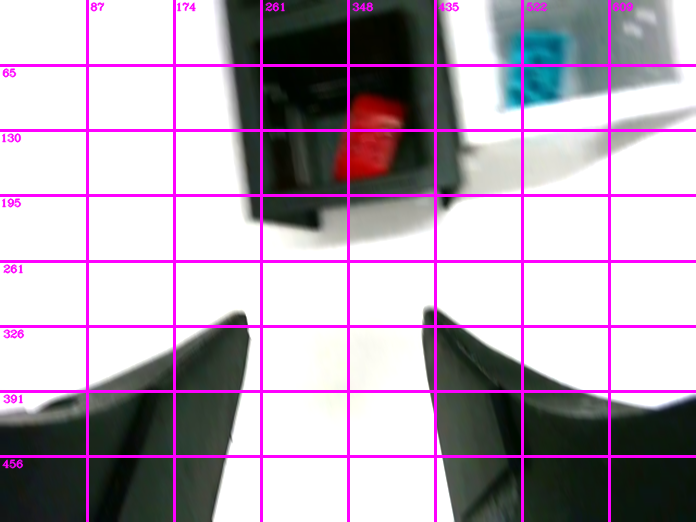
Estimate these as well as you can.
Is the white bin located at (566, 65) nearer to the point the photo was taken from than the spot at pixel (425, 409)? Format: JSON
{"estimate": true}

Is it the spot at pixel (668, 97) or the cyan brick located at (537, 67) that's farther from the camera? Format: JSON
{"estimate": "cyan brick located at (537, 67)"}

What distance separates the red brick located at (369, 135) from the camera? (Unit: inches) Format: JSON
{"estimate_in": 10.5}

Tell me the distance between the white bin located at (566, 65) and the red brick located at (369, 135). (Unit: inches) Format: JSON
{"estimate_in": 5.6}

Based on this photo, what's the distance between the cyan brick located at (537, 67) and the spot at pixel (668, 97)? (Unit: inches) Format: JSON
{"estimate_in": 4.1}

